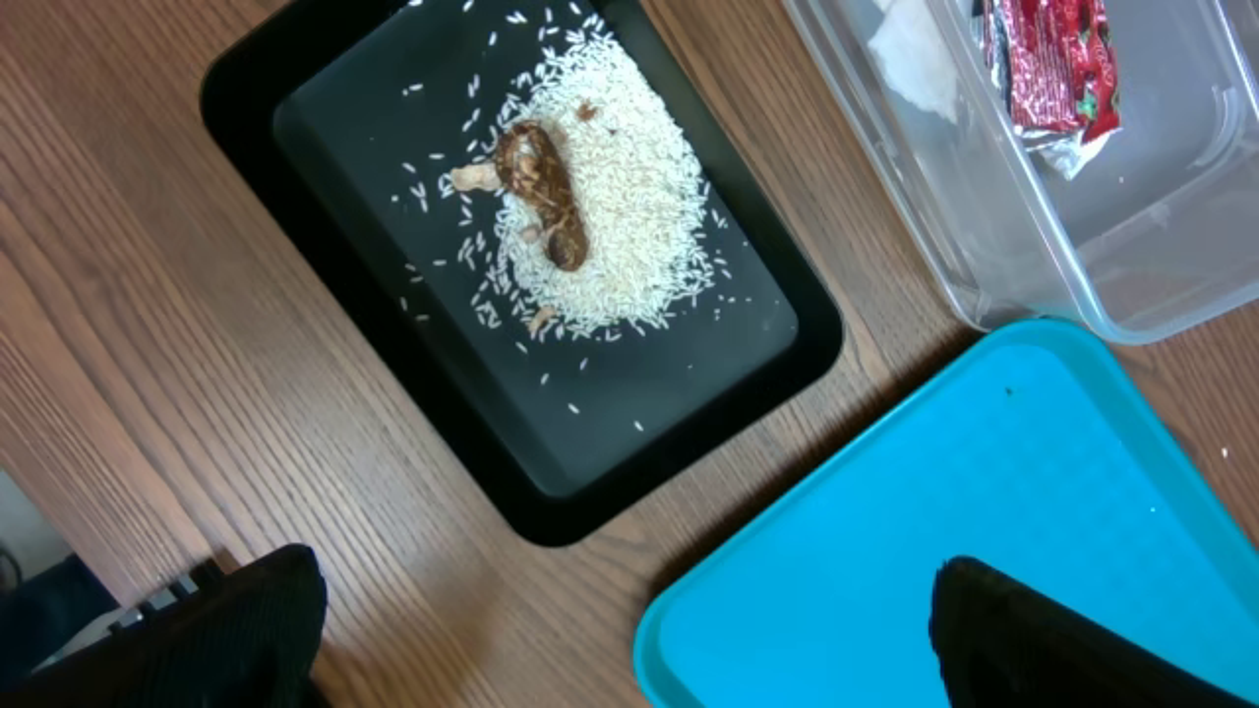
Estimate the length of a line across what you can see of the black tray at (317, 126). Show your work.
Actual span ≈ 20.5 cm
Edge pixels: (360, 326), (694, 93)
Span in pixels = √((694 − 360)² + (326 − 93)²) = 407 px
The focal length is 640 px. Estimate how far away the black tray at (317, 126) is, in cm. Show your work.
Distance from the camera = focal length × actual span / span in pixels = 640 × 20.5 / 407 = 32.2 cm
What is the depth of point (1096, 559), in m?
0.357
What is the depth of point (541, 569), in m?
0.352
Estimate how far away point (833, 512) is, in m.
0.351
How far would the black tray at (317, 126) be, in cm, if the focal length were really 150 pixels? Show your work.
Distance from the camera = focal length × actual span / span in pixels = 150 × 20.5 / 407 = 7.6 cm
